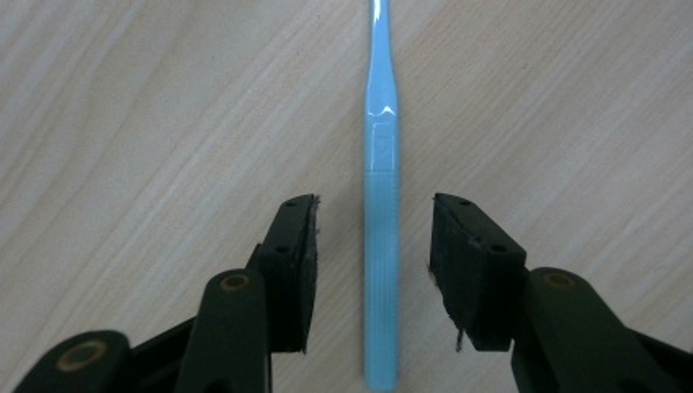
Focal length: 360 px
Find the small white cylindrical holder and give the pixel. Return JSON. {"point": null}
